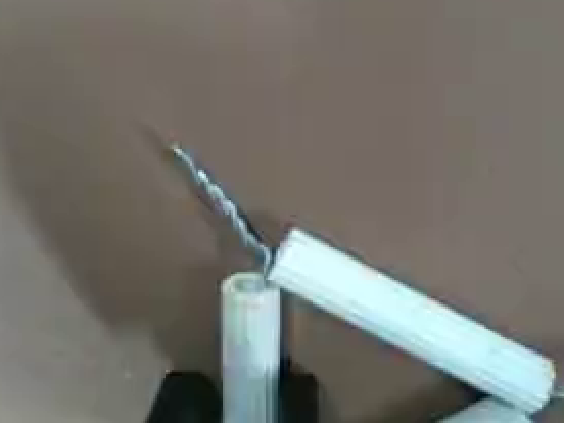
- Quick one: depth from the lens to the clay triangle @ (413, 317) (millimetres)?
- ~149 mm.
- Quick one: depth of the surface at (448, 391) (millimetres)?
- ~161 mm.
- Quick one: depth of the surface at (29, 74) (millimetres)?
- ~138 mm.
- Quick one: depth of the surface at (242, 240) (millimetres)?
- ~150 mm.
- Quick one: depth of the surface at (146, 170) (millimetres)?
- ~145 mm.
